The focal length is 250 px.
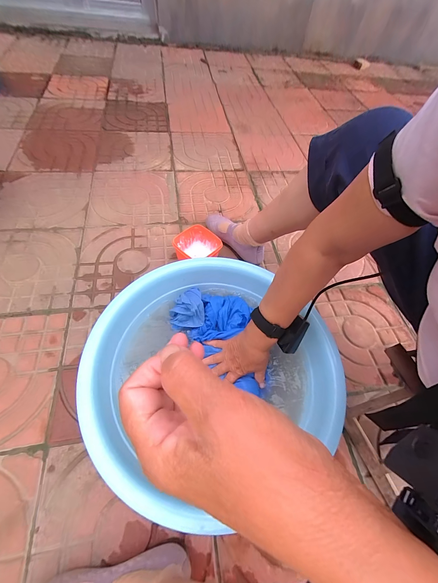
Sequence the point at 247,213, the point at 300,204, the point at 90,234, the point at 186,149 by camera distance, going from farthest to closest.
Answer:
the point at 186,149, the point at 247,213, the point at 90,234, the point at 300,204

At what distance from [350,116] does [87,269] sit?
143.0 cm

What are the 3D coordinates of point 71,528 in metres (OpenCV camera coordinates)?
(-0.244, 0.394, 0.412)

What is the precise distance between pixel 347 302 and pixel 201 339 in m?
0.446

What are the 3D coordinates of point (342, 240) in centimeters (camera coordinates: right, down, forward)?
(14.7, -6.1, 29.5)

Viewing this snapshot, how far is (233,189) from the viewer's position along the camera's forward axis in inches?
36.22

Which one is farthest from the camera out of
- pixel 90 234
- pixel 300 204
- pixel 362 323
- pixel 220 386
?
pixel 90 234

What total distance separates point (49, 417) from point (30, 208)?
0.650 meters

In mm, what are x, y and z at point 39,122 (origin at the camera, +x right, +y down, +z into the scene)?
(-771, -728, 1066)

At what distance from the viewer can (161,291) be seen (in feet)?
1.730

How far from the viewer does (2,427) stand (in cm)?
47.2

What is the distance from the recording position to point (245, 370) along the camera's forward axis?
0.475 meters

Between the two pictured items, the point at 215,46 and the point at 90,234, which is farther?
the point at 215,46

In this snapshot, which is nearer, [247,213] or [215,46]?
[247,213]

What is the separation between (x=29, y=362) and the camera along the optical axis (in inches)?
21.31

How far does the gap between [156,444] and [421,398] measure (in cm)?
30.6

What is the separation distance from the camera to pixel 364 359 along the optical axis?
619 mm

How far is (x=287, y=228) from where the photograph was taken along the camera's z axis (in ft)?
1.869

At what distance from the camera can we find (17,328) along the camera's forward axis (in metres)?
0.581

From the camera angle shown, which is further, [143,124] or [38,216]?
[143,124]

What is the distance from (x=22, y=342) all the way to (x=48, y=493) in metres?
0.309

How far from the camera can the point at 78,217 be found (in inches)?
30.88

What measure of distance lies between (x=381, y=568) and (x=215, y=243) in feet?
2.164
